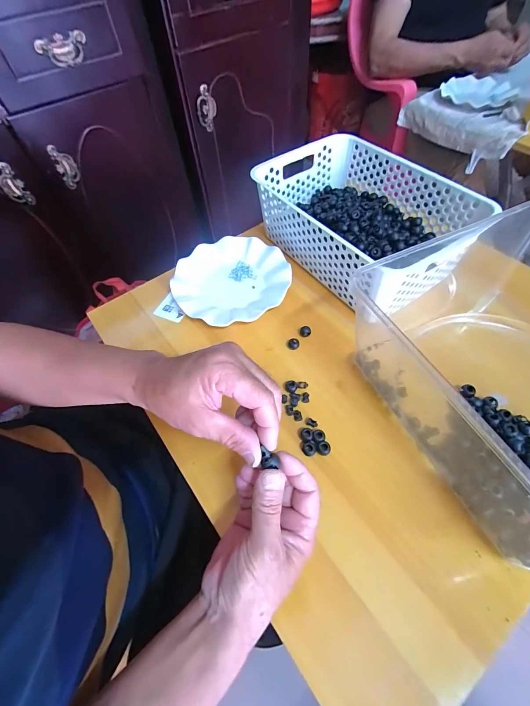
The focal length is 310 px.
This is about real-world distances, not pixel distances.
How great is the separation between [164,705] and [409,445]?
1.001ft

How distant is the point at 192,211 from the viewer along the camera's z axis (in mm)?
879

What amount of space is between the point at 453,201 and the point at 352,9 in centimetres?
109.4

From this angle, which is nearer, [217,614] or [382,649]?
[217,614]

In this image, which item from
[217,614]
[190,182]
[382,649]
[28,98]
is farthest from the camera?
[190,182]

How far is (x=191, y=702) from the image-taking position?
210mm

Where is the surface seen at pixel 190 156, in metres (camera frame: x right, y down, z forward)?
(-0.193, -0.512, 0.811)

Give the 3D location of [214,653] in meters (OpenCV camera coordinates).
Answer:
(-0.036, 0.211, 0.218)

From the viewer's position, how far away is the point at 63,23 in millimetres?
549

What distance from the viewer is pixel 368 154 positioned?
1.681ft

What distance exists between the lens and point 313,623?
28.4cm

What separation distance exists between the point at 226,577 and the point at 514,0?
274.3 centimetres

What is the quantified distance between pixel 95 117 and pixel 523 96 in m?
1.060

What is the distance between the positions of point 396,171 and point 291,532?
20.62 inches

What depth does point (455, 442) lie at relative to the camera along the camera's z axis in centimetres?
34.4

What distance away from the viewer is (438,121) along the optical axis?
800 mm

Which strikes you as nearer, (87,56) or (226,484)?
(226,484)

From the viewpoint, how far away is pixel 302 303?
18.91 inches

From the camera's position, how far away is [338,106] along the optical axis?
1.352m

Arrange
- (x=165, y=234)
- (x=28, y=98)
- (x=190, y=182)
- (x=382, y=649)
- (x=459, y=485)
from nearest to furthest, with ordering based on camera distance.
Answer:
1. (x=382, y=649)
2. (x=459, y=485)
3. (x=28, y=98)
4. (x=190, y=182)
5. (x=165, y=234)

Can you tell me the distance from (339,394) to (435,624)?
0.746ft

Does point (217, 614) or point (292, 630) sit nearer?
point (217, 614)

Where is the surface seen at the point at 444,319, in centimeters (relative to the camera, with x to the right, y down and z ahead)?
(24.9, -4.7, 43.2)
